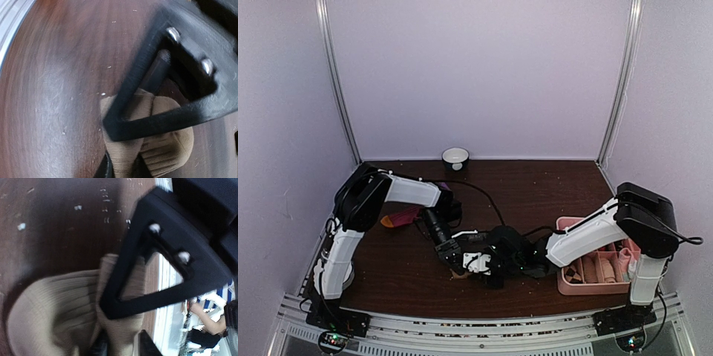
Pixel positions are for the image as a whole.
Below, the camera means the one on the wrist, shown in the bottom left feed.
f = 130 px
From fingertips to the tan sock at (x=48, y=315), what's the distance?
6.1 cm
